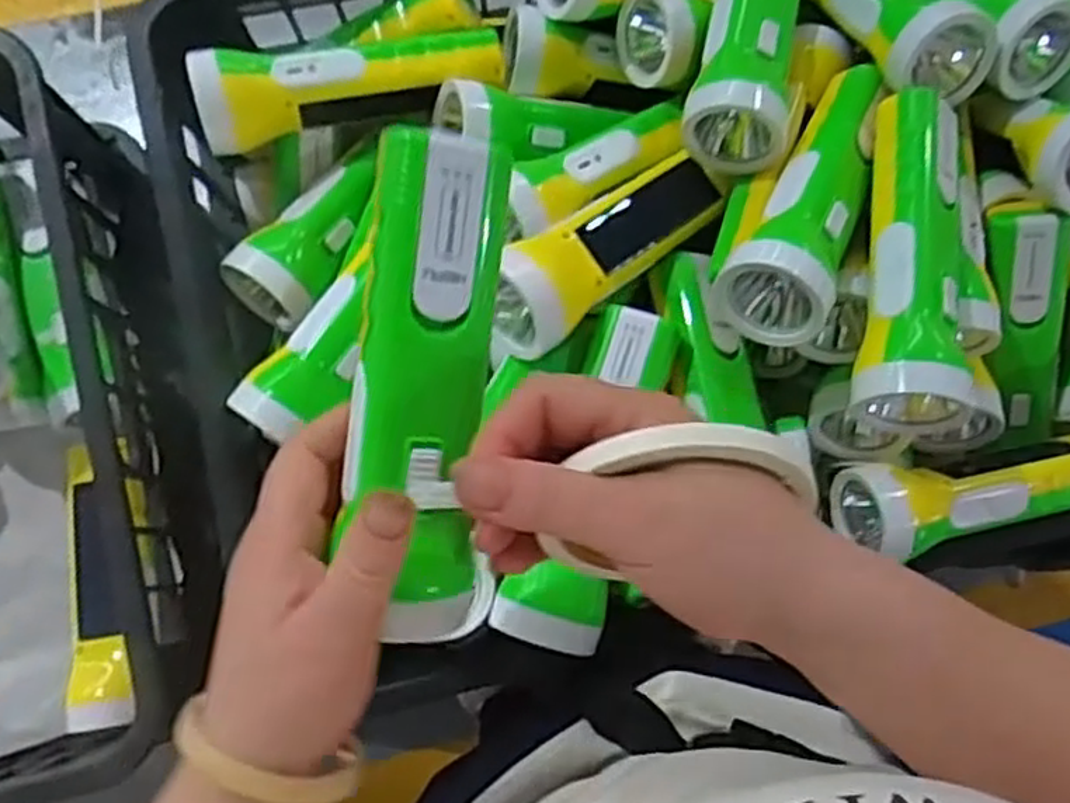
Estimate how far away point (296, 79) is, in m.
0.495
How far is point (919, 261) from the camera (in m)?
0.426
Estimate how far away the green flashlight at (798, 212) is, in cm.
47.3
